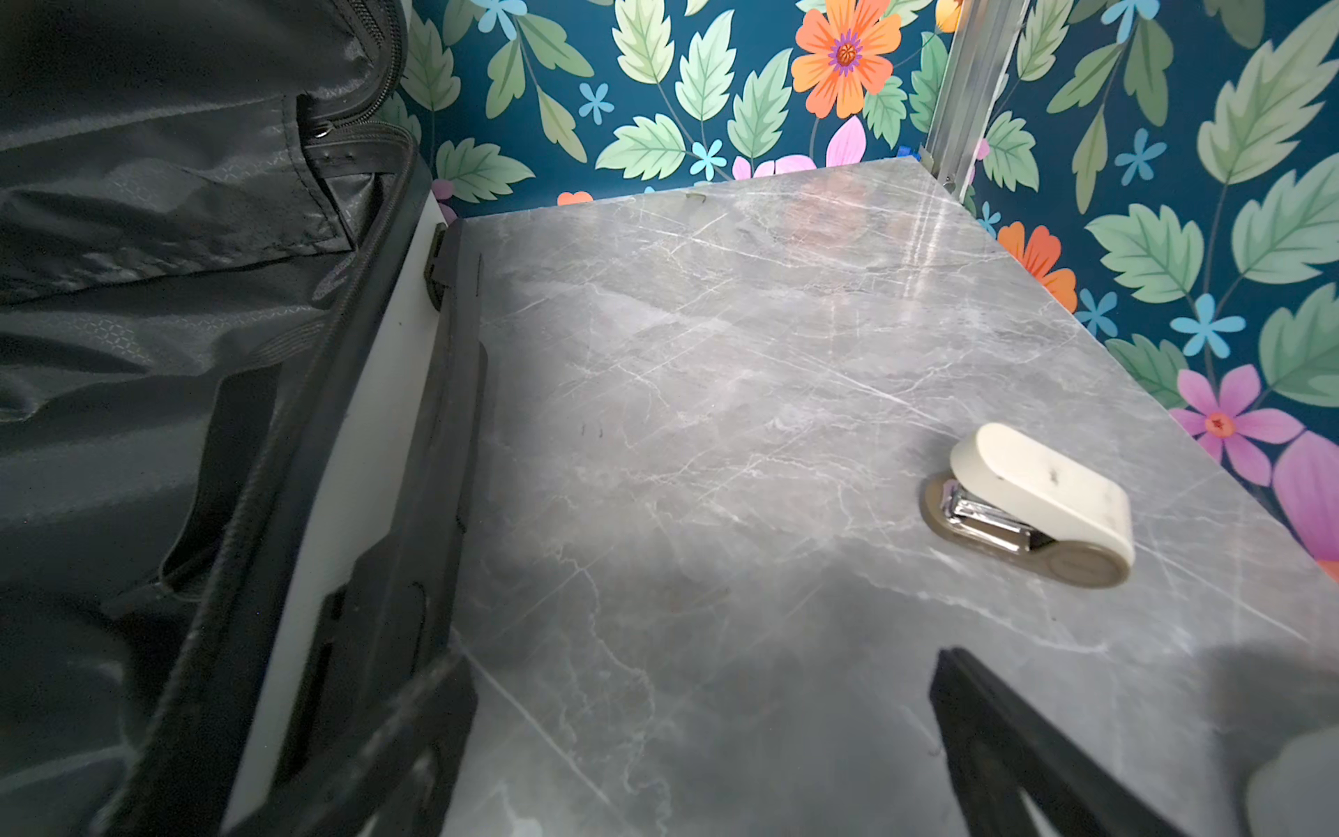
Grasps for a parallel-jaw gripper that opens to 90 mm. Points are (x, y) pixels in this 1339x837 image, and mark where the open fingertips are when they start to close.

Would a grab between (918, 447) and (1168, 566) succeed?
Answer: Yes

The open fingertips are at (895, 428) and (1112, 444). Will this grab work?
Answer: No

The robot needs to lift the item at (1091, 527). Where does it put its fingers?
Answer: [[916, 485], [1146, 555]]

